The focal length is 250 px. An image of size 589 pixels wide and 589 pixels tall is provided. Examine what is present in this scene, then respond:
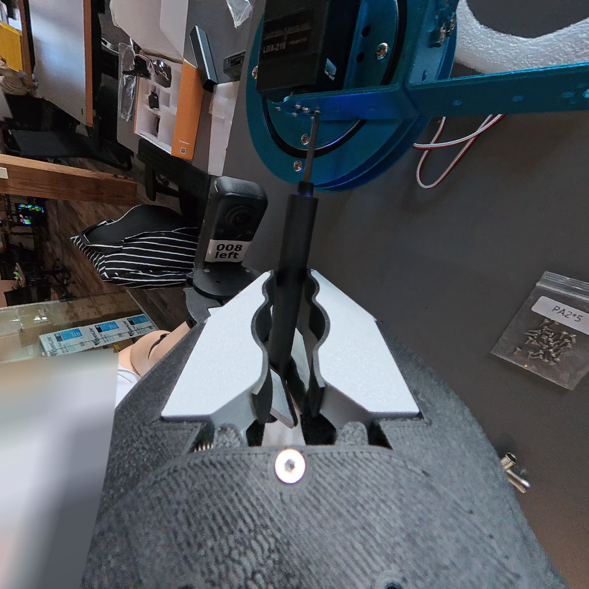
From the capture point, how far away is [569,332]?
14.3 centimetres

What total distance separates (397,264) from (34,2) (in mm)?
3211

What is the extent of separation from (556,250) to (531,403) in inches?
3.81

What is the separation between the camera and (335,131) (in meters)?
0.134

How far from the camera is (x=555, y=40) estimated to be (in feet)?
0.401

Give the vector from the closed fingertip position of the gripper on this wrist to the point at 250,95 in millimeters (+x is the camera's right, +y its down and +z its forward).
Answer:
(-28, -120, 12)

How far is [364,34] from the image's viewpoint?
0.381ft

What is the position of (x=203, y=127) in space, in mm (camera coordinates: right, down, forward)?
(-333, -612, 905)

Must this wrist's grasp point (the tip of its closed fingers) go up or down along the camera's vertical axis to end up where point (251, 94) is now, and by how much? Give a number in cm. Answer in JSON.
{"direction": "up", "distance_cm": 12.0}

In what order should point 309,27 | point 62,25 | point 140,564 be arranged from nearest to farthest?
point 140,564 < point 309,27 < point 62,25

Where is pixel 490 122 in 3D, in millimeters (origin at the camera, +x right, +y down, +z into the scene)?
(118, -104, 148)

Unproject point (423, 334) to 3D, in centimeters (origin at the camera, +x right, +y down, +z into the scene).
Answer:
(10.1, 3.1, 19.3)

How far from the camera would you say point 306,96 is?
4.53 inches

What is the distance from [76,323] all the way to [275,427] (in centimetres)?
358.3

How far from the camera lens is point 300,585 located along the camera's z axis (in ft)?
0.121

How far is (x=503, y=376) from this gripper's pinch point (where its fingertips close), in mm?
158

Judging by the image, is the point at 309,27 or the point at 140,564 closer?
the point at 140,564

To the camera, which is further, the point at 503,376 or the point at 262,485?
the point at 503,376

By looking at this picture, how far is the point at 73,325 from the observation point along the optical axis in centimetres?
281.4

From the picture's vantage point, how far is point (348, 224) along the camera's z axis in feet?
0.714

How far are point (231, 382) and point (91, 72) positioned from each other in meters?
2.191

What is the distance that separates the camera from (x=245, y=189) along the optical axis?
19.2 centimetres

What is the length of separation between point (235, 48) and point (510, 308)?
3.360 ft

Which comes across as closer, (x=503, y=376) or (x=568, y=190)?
(x=568, y=190)

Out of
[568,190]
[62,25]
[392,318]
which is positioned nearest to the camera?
[568,190]

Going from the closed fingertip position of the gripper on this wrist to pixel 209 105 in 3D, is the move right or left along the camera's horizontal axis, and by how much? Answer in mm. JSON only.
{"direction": "left", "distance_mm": 296}
